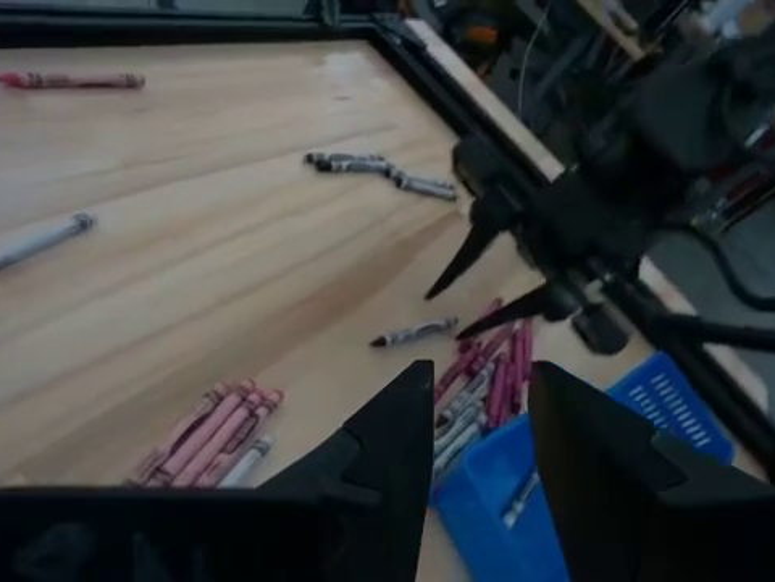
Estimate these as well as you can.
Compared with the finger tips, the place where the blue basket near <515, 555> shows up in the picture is lower.
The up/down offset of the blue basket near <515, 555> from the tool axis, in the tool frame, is 171 mm down.
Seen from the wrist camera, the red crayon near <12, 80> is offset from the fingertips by 280 mm left.
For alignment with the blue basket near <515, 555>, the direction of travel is right.
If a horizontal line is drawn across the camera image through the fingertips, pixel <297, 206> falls above it.
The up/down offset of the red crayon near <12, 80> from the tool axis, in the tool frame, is 72 mm up.
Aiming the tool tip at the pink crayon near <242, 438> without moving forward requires 116 mm left and 114 mm down.
